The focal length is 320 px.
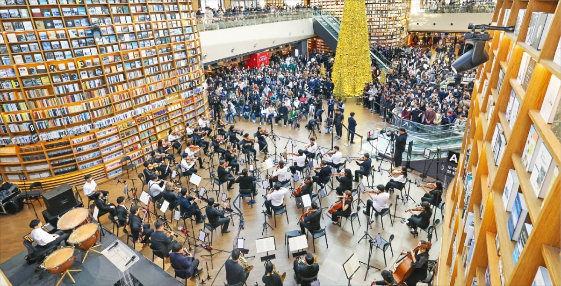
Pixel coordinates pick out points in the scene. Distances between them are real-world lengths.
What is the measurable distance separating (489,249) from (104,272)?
22.6 ft

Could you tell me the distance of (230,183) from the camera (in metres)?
9.43

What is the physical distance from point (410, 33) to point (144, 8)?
2713cm

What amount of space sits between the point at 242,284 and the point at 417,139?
7347 mm

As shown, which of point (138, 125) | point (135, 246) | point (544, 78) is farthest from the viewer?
point (138, 125)

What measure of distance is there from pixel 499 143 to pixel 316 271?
141 inches

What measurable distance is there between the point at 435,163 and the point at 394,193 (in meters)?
1.71

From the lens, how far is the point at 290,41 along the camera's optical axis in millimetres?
24172

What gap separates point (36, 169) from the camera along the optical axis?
9.51 m

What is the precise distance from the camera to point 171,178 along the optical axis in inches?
390

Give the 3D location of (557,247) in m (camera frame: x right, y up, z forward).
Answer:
(1.46, -0.55, 1.67)

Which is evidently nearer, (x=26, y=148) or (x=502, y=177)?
(x=502, y=177)

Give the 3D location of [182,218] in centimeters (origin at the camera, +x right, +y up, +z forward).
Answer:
(-235, -179, 755)

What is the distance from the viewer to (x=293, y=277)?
20.5 ft

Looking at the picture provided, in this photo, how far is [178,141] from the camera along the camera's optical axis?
1236cm

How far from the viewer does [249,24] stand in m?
19.9

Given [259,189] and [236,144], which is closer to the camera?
[259,189]

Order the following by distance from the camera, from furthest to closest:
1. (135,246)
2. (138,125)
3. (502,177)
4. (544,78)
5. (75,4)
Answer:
(138,125)
(75,4)
(135,246)
(502,177)
(544,78)

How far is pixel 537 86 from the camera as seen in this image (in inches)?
81.5

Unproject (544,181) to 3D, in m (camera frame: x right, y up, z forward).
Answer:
(1.53, -0.22, 1.83)

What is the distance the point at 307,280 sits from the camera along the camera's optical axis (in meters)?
5.41

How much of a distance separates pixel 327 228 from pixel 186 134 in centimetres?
688

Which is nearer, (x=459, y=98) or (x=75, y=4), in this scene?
(x=75, y=4)
